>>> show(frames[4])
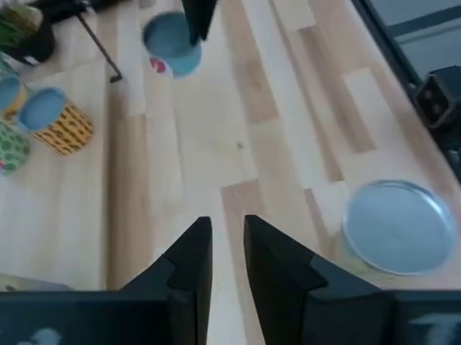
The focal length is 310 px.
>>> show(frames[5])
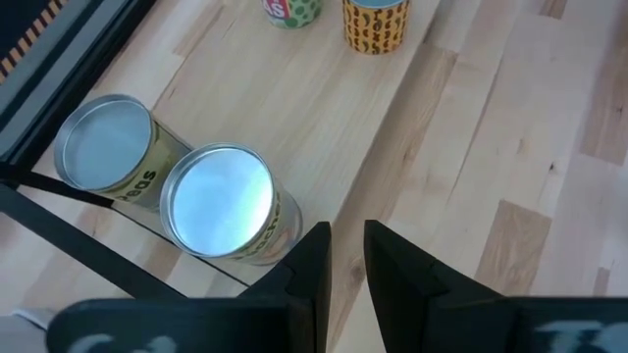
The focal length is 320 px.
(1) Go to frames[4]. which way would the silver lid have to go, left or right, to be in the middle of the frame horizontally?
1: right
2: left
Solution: 2
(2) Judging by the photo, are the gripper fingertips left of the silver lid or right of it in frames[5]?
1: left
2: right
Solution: 2
